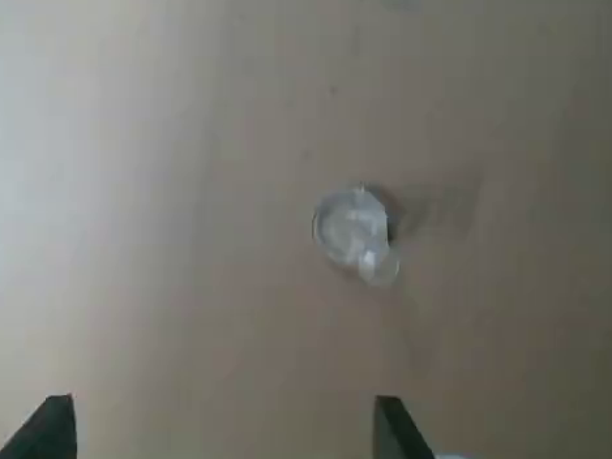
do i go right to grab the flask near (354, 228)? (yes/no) Yes
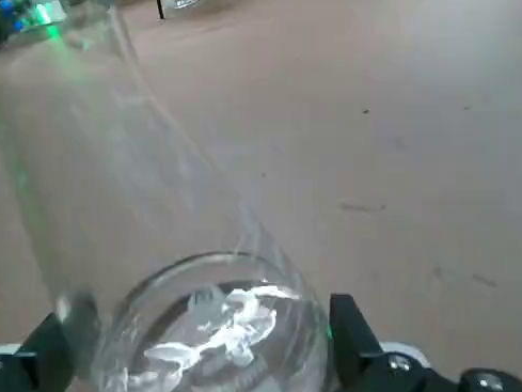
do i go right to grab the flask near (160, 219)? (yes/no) No
